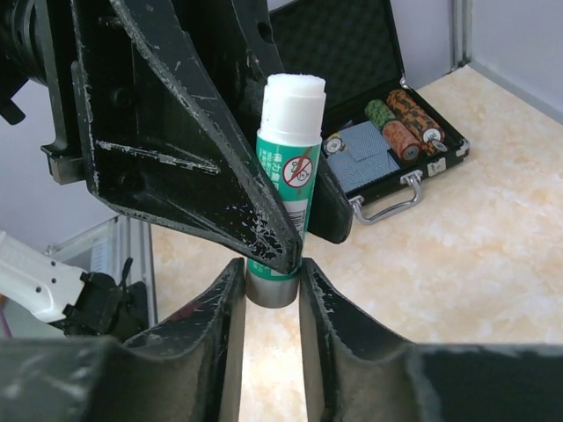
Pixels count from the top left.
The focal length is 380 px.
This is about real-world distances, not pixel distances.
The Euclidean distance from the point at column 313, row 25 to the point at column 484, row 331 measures 0.526 m.
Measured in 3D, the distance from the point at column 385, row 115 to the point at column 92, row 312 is 0.549 m.
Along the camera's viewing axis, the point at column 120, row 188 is 0.140 m out.
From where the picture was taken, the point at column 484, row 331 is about 0.434 m away.
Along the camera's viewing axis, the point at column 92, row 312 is 0.496 m out.
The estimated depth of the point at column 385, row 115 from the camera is 0.662 m.
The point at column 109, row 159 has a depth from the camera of 0.134 m.
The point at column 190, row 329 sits 0.081 m from the camera.
